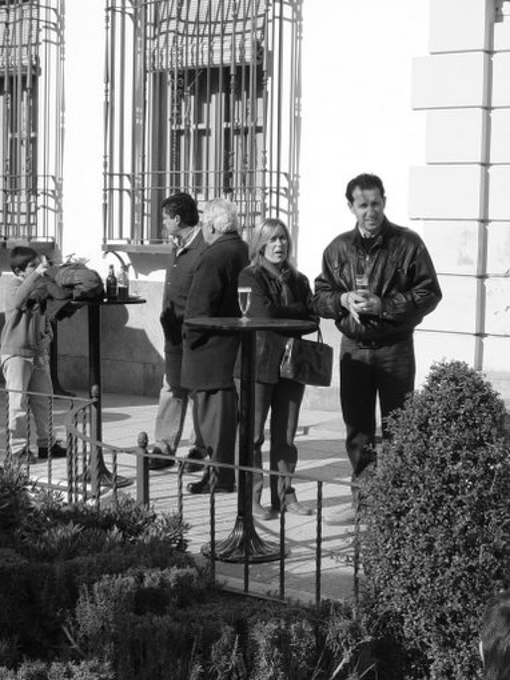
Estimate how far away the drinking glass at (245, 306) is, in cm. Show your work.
Edge pixels: (245, 287), (244, 321)
True span: about 17.5 cm
Span in the image = sqrt((245 - 244)^2 + (321 - 287)^2) = 34 px
Focal length: about 2100 px
Distance = focal length * true span / span in the image = 2100 * 17.5 / 34 = 1080.9 cm
